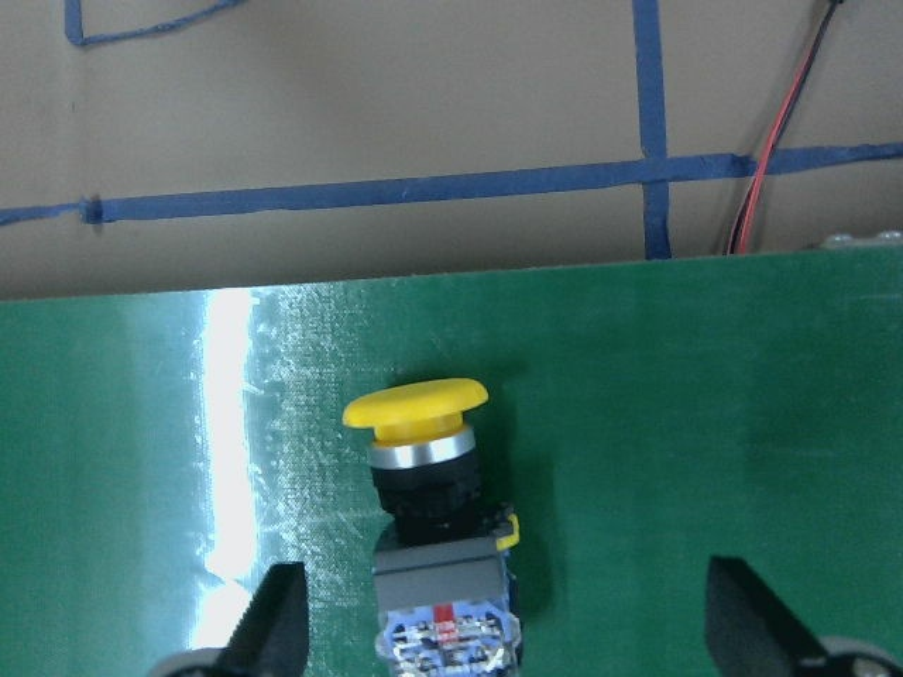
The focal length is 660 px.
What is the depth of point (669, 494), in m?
0.190
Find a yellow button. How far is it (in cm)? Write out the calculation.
Pixel: (418, 412)
Opposite edges: (345, 423), (483, 402)
Apparent size = √((483 − 345)² + (423 − 402)²) = 140 px
Actual size ≈ 3.9 cm
Depth = focal length × actual size ÷ apparent size = 660 × 3.9 ÷ 140 = 18.4 cm
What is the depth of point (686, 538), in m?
0.189
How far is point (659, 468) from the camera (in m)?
0.191
